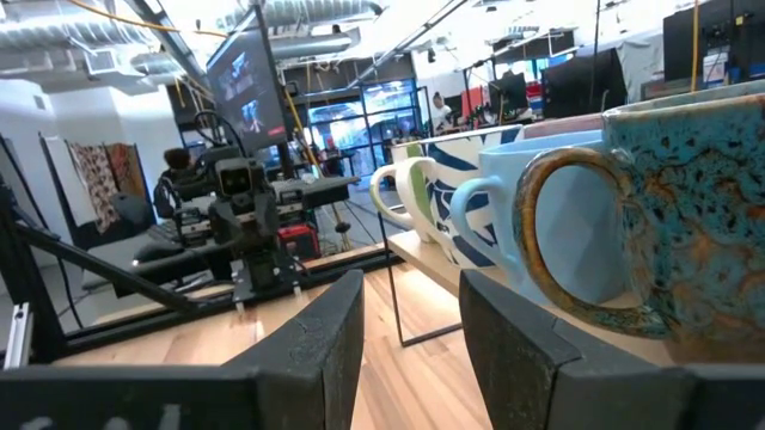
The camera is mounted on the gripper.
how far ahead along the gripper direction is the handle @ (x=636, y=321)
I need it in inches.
~1.2 in
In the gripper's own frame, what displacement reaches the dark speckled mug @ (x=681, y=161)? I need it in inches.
3.4 in right, 1.1 in up, 1.0 in forward
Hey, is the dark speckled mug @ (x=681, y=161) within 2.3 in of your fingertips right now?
no
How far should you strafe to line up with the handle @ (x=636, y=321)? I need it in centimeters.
8.9 cm right
